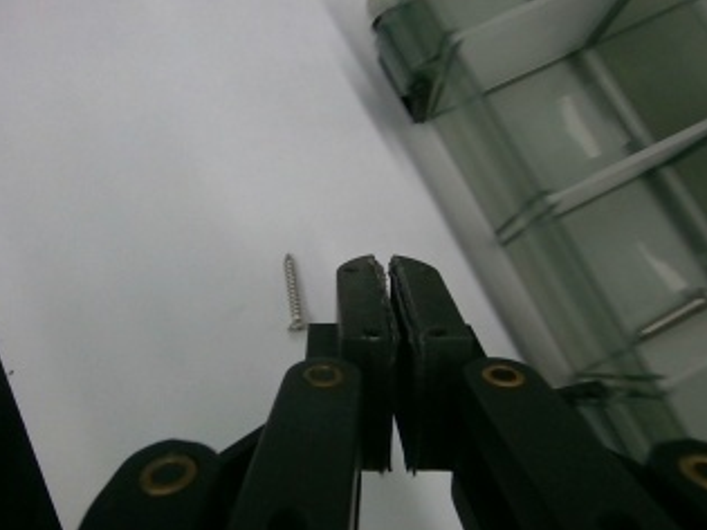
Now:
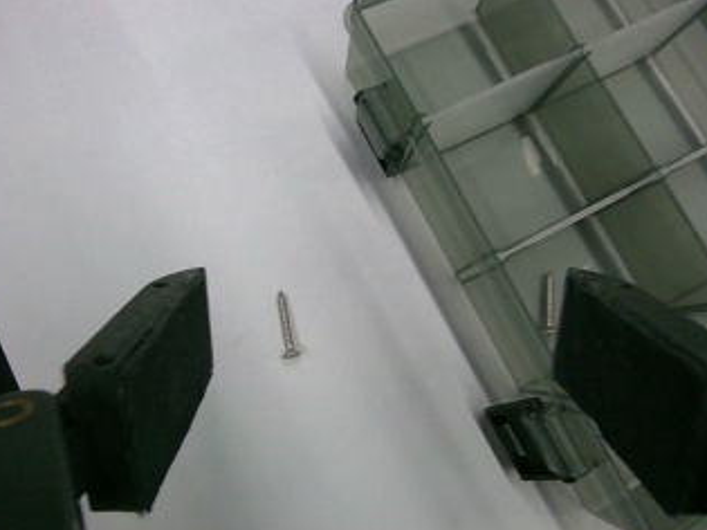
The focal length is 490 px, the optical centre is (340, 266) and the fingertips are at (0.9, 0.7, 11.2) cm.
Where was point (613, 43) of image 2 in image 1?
out of view
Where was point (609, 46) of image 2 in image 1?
out of view
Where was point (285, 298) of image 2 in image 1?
[294, 262]
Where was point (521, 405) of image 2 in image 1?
[577, 390]
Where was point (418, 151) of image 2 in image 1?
[448, 83]
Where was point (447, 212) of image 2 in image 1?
[483, 153]
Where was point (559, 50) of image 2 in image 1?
out of view
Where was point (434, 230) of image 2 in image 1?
[468, 182]
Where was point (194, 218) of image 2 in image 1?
[195, 175]
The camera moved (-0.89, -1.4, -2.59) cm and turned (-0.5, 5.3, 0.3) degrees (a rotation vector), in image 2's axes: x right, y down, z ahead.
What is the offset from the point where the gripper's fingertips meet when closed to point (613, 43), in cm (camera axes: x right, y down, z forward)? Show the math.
Match in image 1: out of view, so can't triangulate
Estimated depth ≈ 16.8 cm
Right of the camera ≈ 9.5 cm
Down from the camera ≈ -7.7 cm
Offset = (right, down, depth) − fingertips = (9.5, -7.7, 16.8) − (0.9, 0.7, 11.2) = (8.6, -8.4, 5.6) cm
If I closed now, would that point be between the fingertips? no
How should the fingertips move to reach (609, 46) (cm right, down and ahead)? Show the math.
Match in image 1: out of view, so can't triangulate
Estimated depth ≈ 16.7 cm
Right of the camera ≈ 9.3 cm
Down from the camera ≈ -7.6 cm
Offset = (right, down, depth) − fingertips = (9.3, -7.6, 16.7) − (0.9, 0.7, 11.2) = (8.4, -8.3, 5.5) cm
If I closed now, would that point be between the fingertips? no
